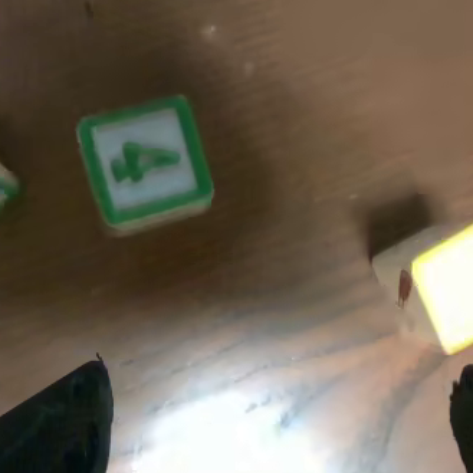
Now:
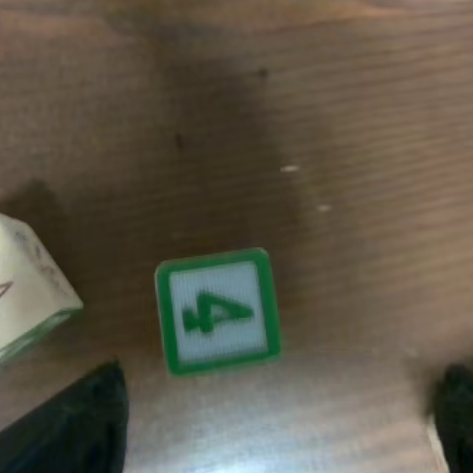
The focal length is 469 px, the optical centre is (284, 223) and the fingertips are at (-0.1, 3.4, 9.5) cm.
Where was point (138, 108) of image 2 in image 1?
out of view
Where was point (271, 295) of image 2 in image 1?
[195, 139]
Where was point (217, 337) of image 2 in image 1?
[148, 184]
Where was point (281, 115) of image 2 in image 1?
out of view
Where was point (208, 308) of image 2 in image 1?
[136, 158]
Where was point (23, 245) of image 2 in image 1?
out of view
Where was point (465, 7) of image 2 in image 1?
out of view
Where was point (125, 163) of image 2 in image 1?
[34, 37]
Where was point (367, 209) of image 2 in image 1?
[292, 63]
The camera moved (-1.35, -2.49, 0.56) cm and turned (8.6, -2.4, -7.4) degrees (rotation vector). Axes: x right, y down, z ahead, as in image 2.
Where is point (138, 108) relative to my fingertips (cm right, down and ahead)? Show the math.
Match in image 1: out of view, so can't triangulate
Estimated depth ~ 15.3 cm
Right of the camera = (x - centre x) * depth / focal length = (138 - 284) * 15.3 / 469 = -4.8 cm
Down from the camera = (y - centre y) * depth / focal length = (108 - 223) * 15.3 / 469 = -3.8 cm
From the fingertips = (right, down, depth) - fingertips = (-4.8, -3.8, 15.3) - (-0.1, 3.4, 9.5) = (-4.7, -7.2, 5.8) cm
Would closing now pinch that exact spot? no
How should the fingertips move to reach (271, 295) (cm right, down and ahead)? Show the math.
Match in image 1: (195, 139)
Lens distortion: small
Without the rotation = (195, 139) rotated by (-8.6, 2.4, 7.4) degrees = (223, 201)
Disparity in y = 201 - 295 = -94 px
Pixels from centre = 201 - 223 = -22 px
Depth = (focal length * move down - pixels from centre * move ahead) / disparity = (469 * (-2.49) - (-22) * 0.56) / (-94) = (-1167.81 - (-12.32)) / (-94) = -1155.49 / (-94) = 12.3 cm
Right of the camera = (x - centre x) * depth / focal length = (271 - 284) * 12.3 / 469 = -0.3 cm
Down from the camera = (y - centre y) * depth / focal length = (295 - 223) * 12.3 / 469 = 1.9 cm
From the fingertips = (right, down, depth) - fingertips = (-0.3, 1.9, 12.3) - (-0.1, 3.4, 9.5) = (-0.2, -1.5, 2.8) cm
Would closing now pinch that exact spot? no
